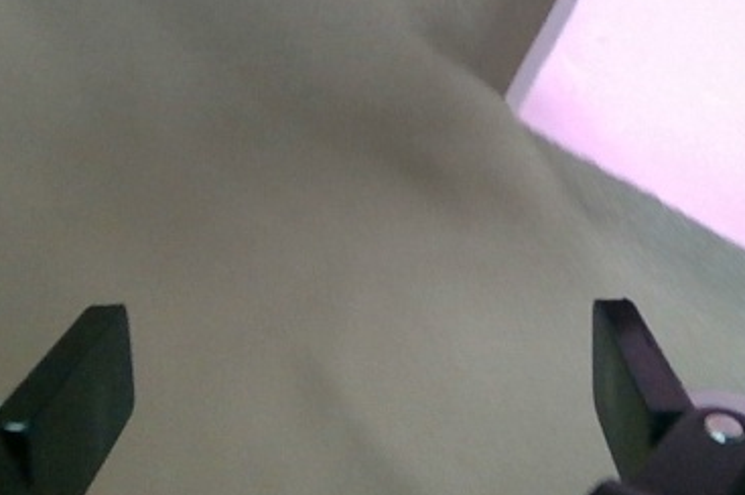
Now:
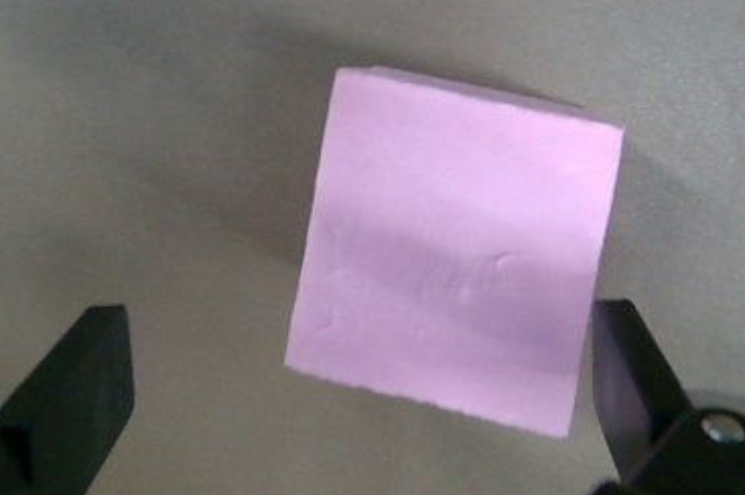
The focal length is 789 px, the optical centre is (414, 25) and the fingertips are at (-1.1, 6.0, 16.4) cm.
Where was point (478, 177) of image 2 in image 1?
out of view
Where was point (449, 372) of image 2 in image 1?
[679, 170]
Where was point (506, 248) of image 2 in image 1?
out of view
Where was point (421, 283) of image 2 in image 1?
[677, 75]
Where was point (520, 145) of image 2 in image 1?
out of view
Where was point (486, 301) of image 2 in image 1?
[737, 110]
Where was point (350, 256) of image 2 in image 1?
[614, 30]
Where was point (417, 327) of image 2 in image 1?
[659, 117]
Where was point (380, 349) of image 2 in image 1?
[617, 129]
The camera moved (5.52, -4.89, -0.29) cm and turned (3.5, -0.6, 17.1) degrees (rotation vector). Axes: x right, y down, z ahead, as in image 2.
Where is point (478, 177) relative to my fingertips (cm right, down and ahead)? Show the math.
Match in image 1: out of view, so can't triangulate
Estimated depth ≈ 15.9 cm
Right of the camera = (x - centre x) × depth / focal length = (478 - 414) × 15.9 / 789 = 1.3 cm
Down from the camera = (y - centre y) × depth / focal length = (177 - 25) × 15.9 / 789 = 3.1 cm
From the fingertips = (right, down, depth) - fingertips = (1.3, 3.1, 15.9) - (-1.1, 6.0, 16.4) = (2.4, -2.9, -0.5) cm
Would the fingertips close on that exact spot? no
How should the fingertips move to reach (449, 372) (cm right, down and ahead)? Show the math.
Match in image 1: (679, 170)
Lens distortion: small
With the camera's turn undone = (679, 170) rotated by (-3.5, 0.6, -17.1) degrees = (729, 133)
Parallax in x = 729 - 449 = 280 px
Pixels from centre = 729 - 414 = 315 px
Depth = (focal length × move right - pixels from centre × move ahead) / parallax = (789 × 5.52 - 315 × (-0.29)) / 280 = (4355.28 - (-91.35)) / 280 = 4446.63 / 280 = 15.9 cm
Right of the camera = (x - centre x) × depth / focal length = (449 - 414) × 15.9 / 789 = 0.7 cm
Down from the camera = (y - centre y) × depth / focal length = (372 - 25) × 15.9 / 789 = 7.0 cm
From the fingertips = (right, down, depth) - fingertips = (0.7, 7.0, 15.9) - (-1.1, 6.0, 16.4) = (1.8, 1.0, -0.5) cm
Would the fingertips close on that exact spot? maybe
